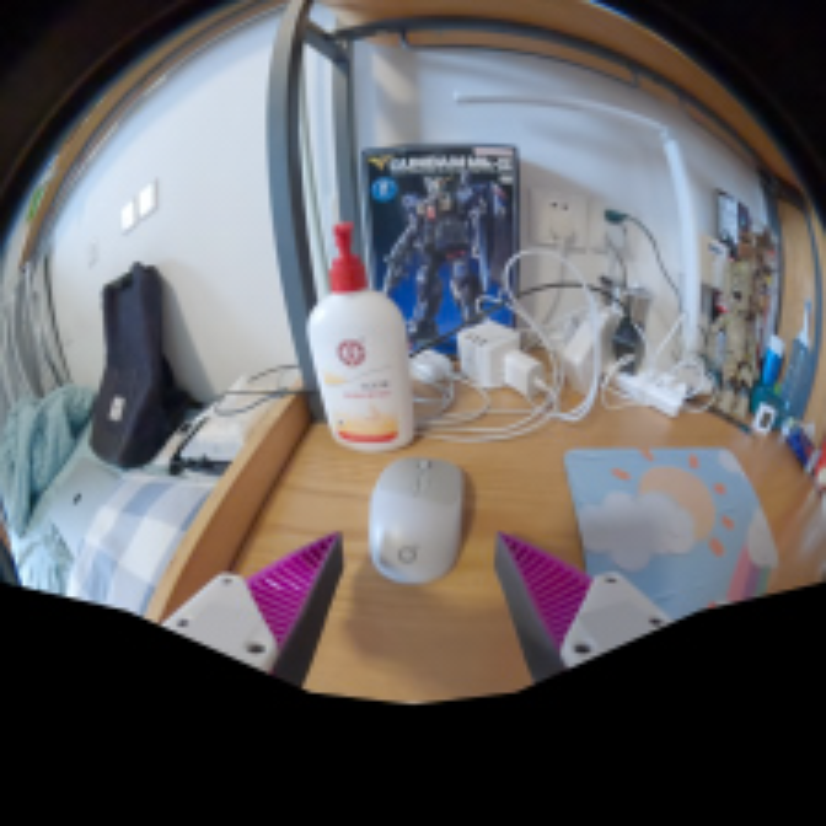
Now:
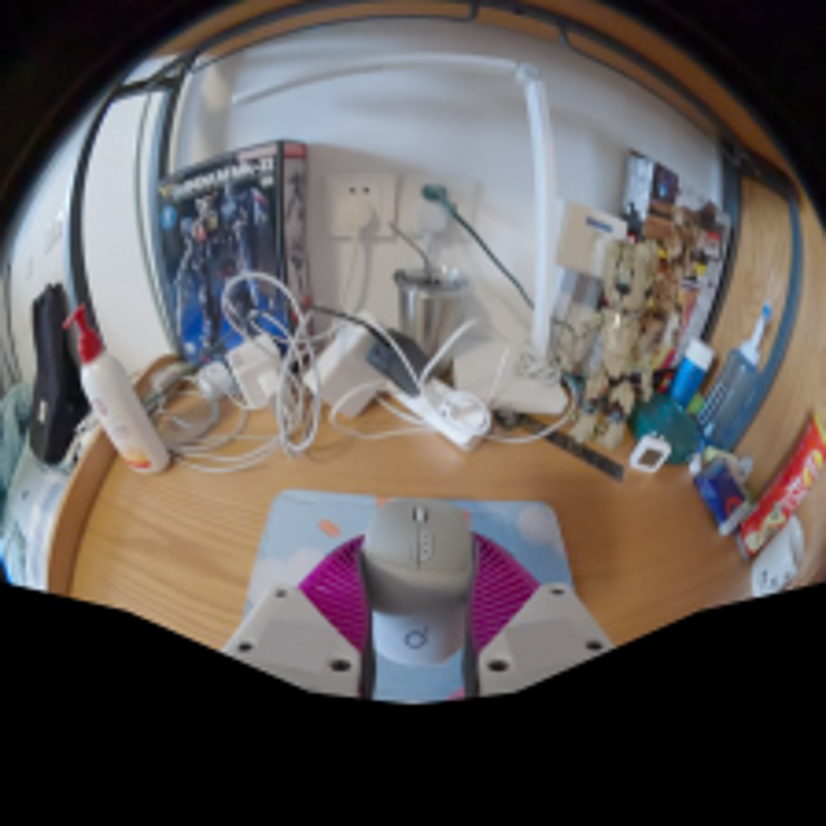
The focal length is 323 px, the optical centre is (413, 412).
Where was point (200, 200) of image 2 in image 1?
[430, 180]
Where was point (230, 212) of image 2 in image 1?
[467, 198]
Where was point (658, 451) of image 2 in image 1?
[769, 414]
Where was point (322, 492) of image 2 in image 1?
[599, 449]
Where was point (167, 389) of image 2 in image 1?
hidden
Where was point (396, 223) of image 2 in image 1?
[588, 238]
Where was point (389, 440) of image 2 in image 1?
[622, 411]
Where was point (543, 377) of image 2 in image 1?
[695, 367]
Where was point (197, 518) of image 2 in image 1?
[483, 486]
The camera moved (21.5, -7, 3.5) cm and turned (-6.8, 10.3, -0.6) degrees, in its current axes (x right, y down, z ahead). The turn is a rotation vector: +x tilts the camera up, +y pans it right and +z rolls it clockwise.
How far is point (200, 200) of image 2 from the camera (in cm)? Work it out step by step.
In image 1: (430, 180)
Lens distortion: too large to triangulate
Depth ≈ 24.2 cm
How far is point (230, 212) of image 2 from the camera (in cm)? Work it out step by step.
In image 1: (467, 198)
Lens distortion: too large to triangulate
Depth ≈ 26.0 cm
